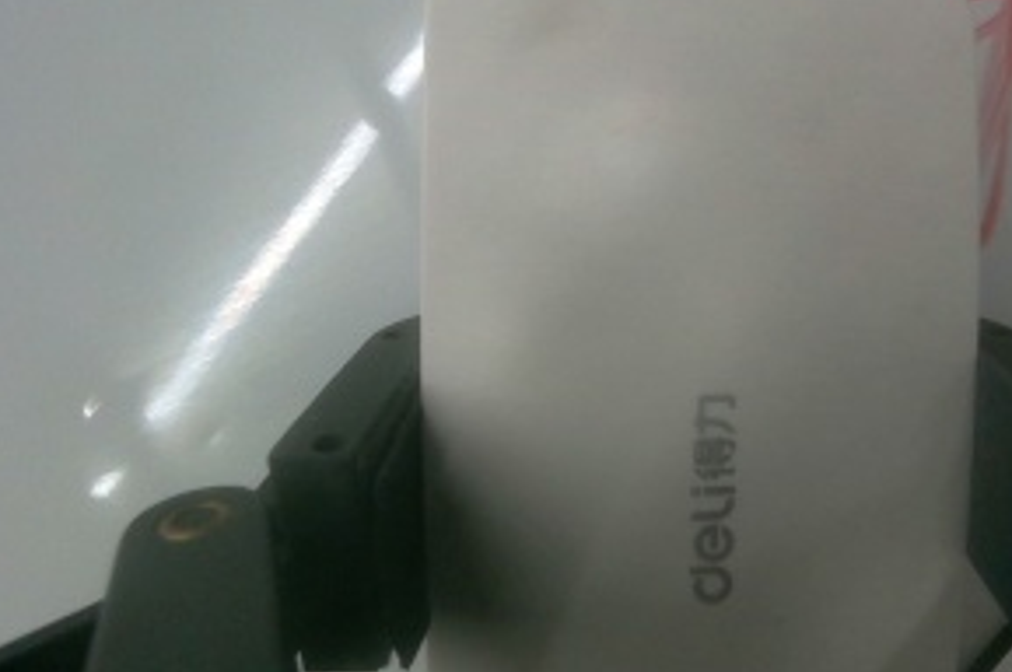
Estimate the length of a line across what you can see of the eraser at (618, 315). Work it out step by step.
Physical size: about 5.8 cm
Opposite edges: (421, 315), (975, 315)
Apparent size = 975 - 421 = 554 px
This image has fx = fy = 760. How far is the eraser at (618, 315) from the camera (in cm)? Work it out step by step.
Distance = focal length * physical size / apparent size = 760 * 5.8 / 554 = 8.0 cm
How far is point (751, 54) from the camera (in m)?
0.08
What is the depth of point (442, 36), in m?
0.08
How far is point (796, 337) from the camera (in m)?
0.08
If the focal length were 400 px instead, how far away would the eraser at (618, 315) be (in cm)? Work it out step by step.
Distance = focal length * physical size / apparent size = 400 * 5.8 / 554 = 4.2 cm
